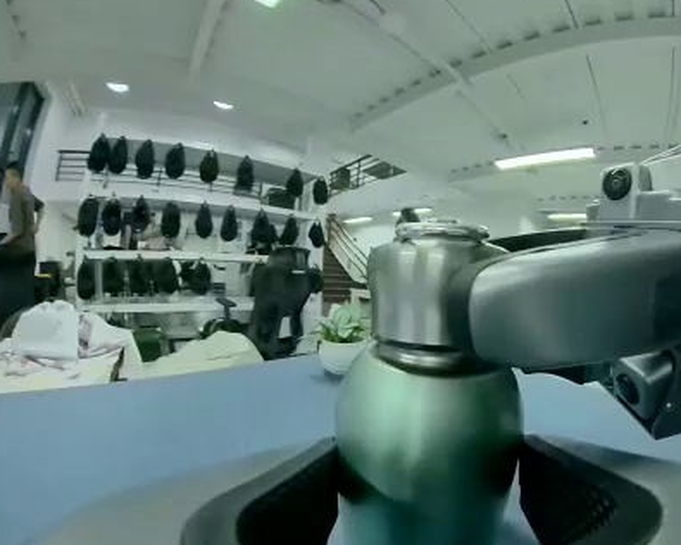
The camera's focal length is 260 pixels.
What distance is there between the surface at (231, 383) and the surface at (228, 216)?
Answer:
2.00 m
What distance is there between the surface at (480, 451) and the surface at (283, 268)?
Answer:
1.73 m
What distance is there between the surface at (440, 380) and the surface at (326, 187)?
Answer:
2.58 m
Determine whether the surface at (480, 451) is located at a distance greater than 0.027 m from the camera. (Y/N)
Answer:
Y
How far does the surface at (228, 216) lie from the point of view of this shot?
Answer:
2.07 m
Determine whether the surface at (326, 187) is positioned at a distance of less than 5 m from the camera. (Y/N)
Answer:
Y
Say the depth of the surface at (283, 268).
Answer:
1.74 m
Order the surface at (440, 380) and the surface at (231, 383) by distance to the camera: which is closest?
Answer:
the surface at (440, 380)
